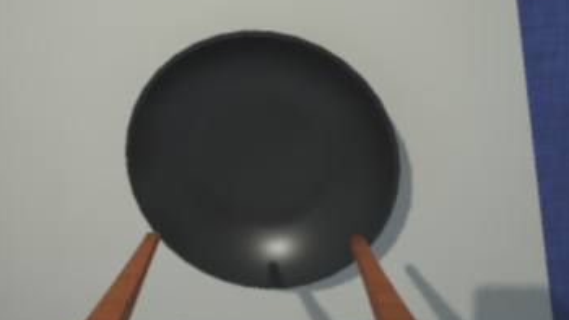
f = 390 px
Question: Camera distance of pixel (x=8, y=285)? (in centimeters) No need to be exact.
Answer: Pixel (x=8, y=285) sits about 32 cm away.

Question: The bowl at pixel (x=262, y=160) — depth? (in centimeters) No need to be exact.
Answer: Depth: 25 cm.

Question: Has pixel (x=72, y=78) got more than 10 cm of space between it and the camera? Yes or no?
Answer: yes

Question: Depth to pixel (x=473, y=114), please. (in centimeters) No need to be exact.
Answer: Maybe 23 cm.

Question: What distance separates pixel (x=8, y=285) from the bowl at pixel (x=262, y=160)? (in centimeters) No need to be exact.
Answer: approx 24 cm

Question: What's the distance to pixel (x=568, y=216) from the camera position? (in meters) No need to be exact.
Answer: Roughly 0.25 m from the viewpoint.

